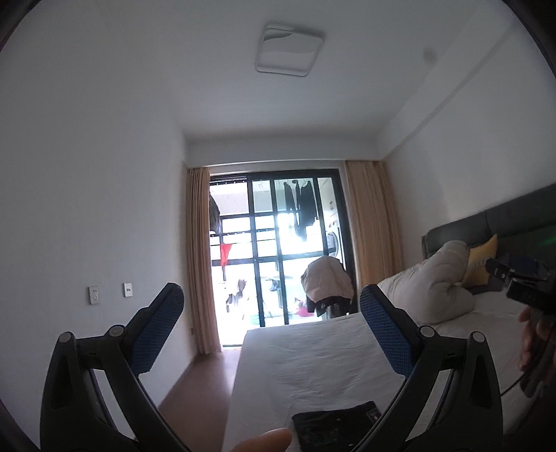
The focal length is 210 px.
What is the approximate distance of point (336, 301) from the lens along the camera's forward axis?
8.453 ft

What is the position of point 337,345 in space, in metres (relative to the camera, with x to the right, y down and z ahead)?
(0.408, 0.752, 1.184)

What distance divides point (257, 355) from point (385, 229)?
2840 millimetres

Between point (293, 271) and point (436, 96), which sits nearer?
point (436, 96)

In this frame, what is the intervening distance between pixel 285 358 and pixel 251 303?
92.83 inches

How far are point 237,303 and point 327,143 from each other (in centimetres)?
299.6

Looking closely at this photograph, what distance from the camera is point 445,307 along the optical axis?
3.186 feet

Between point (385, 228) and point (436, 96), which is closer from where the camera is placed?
point (436, 96)

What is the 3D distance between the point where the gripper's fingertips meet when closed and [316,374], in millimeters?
981

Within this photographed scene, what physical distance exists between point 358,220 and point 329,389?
2.804 m

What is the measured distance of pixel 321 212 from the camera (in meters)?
3.619

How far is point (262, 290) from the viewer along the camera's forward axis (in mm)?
3369

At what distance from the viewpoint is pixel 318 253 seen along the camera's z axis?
11.487 ft

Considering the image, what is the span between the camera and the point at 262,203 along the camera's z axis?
3629 millimetres

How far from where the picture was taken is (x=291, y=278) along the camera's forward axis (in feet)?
11.159

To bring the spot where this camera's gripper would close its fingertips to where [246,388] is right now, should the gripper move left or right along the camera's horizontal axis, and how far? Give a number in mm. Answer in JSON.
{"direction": "left", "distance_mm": 121}

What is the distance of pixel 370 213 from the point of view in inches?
124.68

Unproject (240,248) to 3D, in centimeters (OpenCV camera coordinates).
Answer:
(-55.0, 34.2, 352.6)

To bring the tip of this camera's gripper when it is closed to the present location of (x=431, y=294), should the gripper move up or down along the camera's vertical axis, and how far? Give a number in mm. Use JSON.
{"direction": "down", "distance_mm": 397}

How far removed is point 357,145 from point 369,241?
1619mm

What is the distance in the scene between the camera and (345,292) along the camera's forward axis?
102.69 inches

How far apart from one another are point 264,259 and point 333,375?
2.718 meters

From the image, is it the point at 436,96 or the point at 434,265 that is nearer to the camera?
the point at 434,265

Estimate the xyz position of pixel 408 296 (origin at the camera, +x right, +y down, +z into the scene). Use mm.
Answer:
(941, 487, 1239)

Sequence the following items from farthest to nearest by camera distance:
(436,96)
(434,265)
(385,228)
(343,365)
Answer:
(385,228) > (436,96) > (434,265) > (343,365)

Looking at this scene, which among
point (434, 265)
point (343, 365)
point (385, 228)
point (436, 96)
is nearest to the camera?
point (343, 365)

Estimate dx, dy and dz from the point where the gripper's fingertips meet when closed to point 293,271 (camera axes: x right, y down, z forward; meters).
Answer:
(0.318, 0.677, 3.294)
